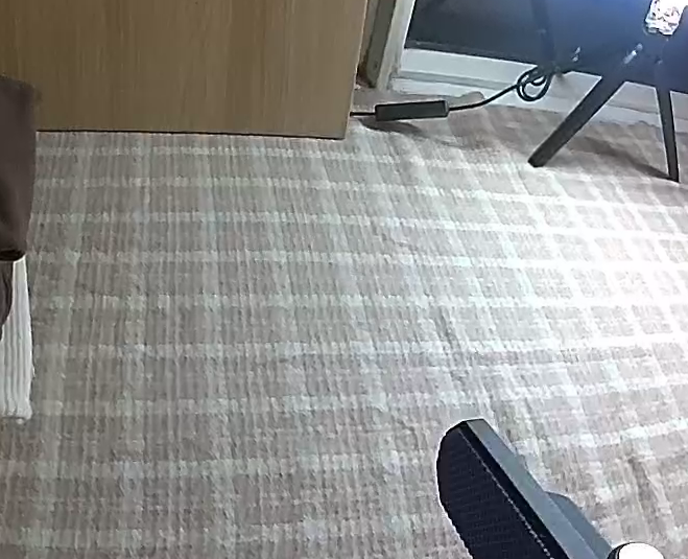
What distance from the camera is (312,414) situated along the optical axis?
37.2cm

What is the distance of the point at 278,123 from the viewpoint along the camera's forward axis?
542 millimetres

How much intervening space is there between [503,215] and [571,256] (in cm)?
7.0

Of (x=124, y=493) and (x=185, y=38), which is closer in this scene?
(x=124, y=493)

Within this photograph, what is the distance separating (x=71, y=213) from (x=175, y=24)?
0.172 metres

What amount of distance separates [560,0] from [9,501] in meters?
0.715

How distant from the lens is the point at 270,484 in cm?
33.6

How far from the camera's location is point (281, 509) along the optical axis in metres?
0.327

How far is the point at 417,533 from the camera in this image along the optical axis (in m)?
0.336

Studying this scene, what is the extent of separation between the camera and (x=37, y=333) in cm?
35.9

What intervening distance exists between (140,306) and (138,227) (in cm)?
7.4

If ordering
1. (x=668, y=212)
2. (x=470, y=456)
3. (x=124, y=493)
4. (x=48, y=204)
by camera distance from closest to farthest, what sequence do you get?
1. (x=470, y=456)
2. (x=124, y=493)
3. (x=48, y=204)
4. (x=668, y=212)

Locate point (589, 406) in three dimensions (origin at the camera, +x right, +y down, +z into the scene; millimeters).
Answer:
(177, 89, 426)

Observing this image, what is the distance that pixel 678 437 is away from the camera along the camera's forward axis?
1.394ft

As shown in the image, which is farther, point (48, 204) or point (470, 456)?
point (48, 204)

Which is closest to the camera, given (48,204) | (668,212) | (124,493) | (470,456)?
(470,456)

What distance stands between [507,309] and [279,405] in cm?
19.4

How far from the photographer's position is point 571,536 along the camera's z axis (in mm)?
82

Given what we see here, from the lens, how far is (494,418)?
401mm

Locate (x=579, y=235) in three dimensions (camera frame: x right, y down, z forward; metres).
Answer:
(0.216, -0.036, 0.555)

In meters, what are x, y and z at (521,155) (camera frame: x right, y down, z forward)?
(0.182, -0.119, 0.622)

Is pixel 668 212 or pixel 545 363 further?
pixel 668 212

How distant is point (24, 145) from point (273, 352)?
19.6 centimetres
